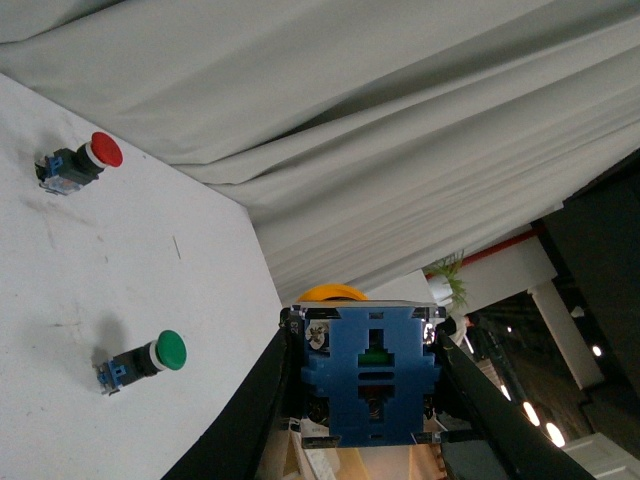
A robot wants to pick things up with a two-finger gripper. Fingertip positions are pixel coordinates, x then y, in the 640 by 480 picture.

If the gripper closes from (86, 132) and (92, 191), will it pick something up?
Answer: Yes

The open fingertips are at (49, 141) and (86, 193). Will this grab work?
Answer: No

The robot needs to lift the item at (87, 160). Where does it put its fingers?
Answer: [[67, 133], [105, 184]]

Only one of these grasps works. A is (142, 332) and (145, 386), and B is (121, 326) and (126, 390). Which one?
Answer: A

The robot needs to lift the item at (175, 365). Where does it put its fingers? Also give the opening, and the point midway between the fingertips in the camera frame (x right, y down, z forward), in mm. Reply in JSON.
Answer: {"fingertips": [[136, 330], [158, 390]], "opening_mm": 60, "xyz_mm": [-165, 109, 376]}

